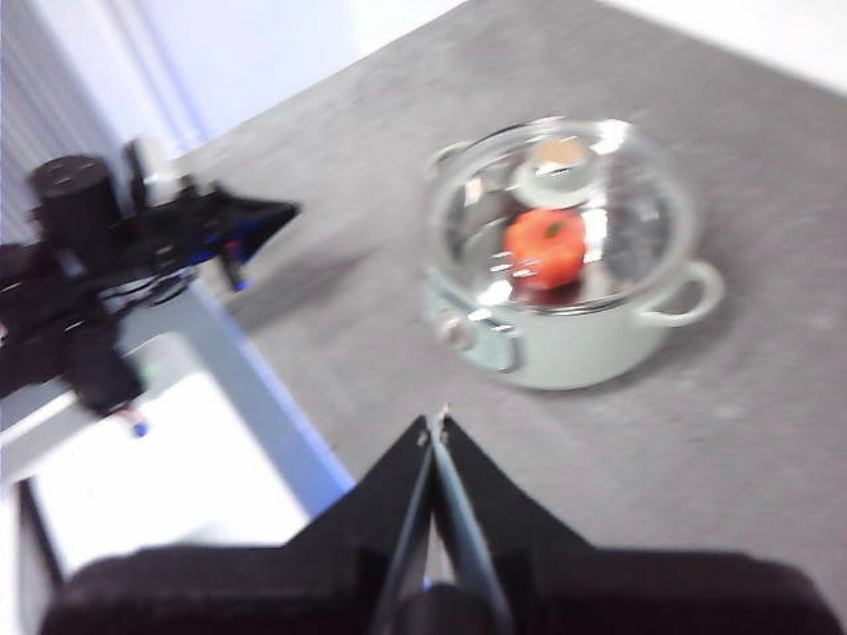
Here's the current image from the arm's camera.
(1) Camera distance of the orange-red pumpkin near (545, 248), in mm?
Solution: 551 mm
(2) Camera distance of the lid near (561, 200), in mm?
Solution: 495 mm
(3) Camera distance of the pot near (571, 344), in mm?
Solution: 488 mm
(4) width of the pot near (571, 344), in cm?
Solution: 24.7 cm
